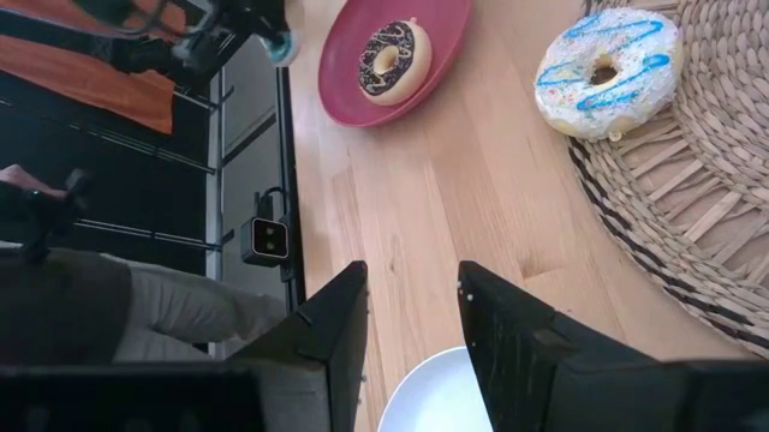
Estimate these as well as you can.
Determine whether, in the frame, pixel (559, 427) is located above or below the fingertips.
below

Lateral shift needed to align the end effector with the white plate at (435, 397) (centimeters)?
2.8 cm to the right

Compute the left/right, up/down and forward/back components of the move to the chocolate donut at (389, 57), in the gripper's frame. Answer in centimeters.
0.5 cm to the left, 6.7 cm up and 31.6 cm forward

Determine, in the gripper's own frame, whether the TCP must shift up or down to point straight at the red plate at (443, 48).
up

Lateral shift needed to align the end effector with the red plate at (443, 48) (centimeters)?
4.5 cm to the right

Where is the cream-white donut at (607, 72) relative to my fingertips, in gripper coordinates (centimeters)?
13.3 cm to the right, 5.4 cm up and 16.7 cm forward

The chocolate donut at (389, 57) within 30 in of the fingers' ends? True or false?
true

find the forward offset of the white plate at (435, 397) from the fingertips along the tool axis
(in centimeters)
12.6 cm

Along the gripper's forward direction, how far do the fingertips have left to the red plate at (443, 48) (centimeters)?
29.6 cm

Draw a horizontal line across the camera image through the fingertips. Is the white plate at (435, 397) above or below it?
below

